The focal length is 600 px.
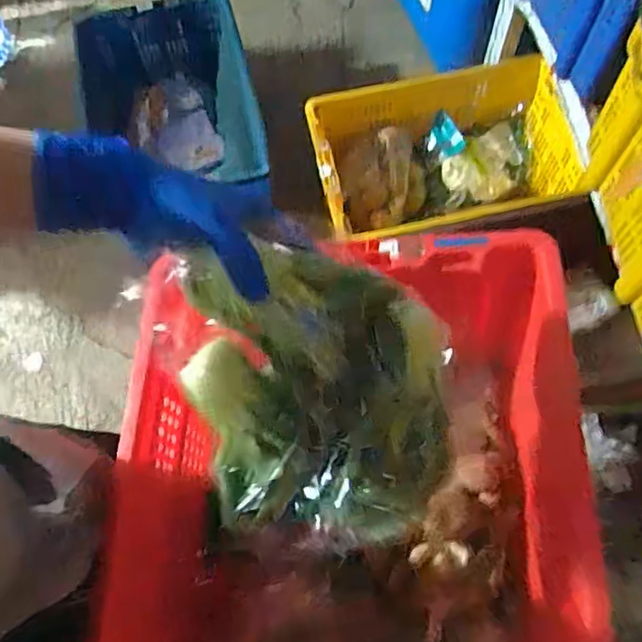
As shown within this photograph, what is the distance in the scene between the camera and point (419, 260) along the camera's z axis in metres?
0.575

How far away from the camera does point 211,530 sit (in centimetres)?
68.3

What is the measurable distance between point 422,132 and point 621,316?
0.698 m

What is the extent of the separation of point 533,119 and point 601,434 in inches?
35.41

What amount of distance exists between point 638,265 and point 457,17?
1.216m

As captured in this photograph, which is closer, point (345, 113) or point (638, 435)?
point (638, 435)

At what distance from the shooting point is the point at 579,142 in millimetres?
1489

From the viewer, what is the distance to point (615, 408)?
112.3cm

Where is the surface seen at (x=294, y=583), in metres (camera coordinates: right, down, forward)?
(-0.029, 0.286, 0.656)

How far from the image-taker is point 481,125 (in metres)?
1.684

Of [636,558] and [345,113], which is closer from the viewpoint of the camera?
[636,558]

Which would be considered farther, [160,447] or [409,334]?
[160,447]

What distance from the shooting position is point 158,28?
164.7cm

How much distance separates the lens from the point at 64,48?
211.6cm

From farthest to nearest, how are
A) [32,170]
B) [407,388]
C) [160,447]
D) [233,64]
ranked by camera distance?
[233,64]
[160,447]
[407,388]
[32,170]

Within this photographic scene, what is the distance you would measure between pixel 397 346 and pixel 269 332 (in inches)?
3.79

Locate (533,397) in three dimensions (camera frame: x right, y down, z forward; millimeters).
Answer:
(225, 81, 638)

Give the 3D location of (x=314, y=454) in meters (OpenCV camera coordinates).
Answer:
(-0.005, 0.101, 0.455)

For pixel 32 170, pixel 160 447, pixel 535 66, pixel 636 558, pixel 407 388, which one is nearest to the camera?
pixel 32 170

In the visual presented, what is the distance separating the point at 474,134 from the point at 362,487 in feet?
4.882

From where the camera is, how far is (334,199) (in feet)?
4.582

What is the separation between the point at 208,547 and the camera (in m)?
0.673

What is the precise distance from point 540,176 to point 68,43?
1654 mm
